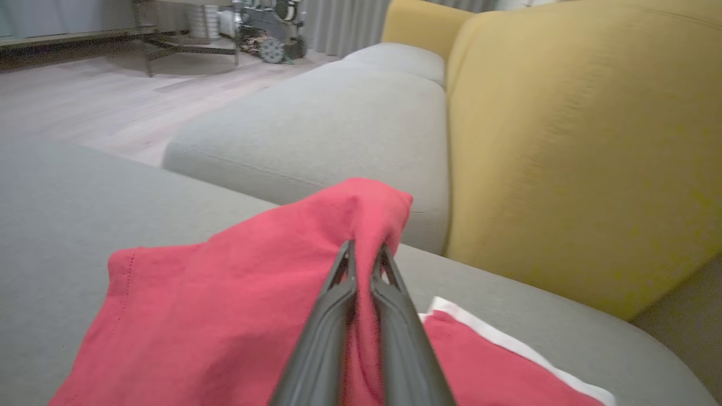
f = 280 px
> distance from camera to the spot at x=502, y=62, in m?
0.539
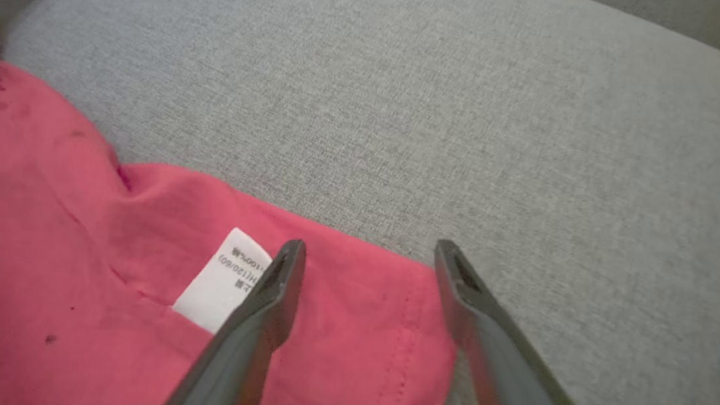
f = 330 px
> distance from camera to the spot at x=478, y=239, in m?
0.116
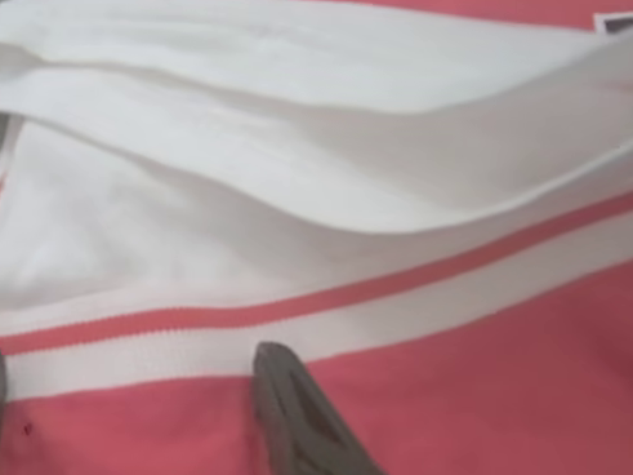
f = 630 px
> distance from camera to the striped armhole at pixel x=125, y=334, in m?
0.103
